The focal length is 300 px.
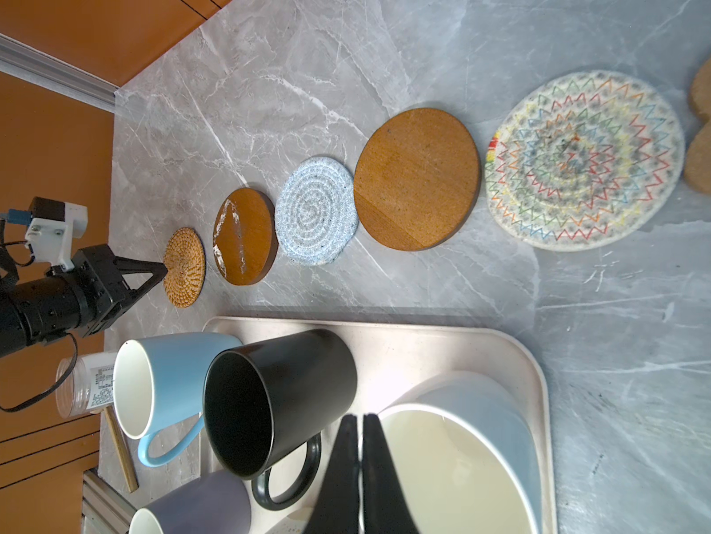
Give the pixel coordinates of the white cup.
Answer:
(452, 466)

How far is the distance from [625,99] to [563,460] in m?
0.210

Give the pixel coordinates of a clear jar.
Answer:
[82,386]

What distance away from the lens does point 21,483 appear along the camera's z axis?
1.851 feet

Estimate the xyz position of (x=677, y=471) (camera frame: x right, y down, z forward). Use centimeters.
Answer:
(17.7, 10.5, 16.0)

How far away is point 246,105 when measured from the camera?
38.0 cm

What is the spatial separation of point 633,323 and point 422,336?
13.1cm

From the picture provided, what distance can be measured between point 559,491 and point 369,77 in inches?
13.21

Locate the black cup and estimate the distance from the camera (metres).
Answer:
[272,402], 0.197 metres

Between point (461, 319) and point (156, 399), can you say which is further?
point (156, 399)

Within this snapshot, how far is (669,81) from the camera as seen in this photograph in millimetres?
164

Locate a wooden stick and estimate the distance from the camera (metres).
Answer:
(120,455), 0.511 metres

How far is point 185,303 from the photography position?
0.434 metres

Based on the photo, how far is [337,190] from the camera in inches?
11.35

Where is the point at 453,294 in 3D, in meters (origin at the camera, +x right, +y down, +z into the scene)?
(0.076, 0.020, 0.230)

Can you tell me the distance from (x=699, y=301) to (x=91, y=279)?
1.647 ft

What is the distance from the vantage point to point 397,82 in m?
0.263

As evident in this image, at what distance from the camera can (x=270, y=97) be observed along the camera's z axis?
0.355 metres

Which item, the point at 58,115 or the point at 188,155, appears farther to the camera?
the point at 58,115

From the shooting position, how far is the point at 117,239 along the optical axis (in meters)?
0.582

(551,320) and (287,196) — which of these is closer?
(551,320)
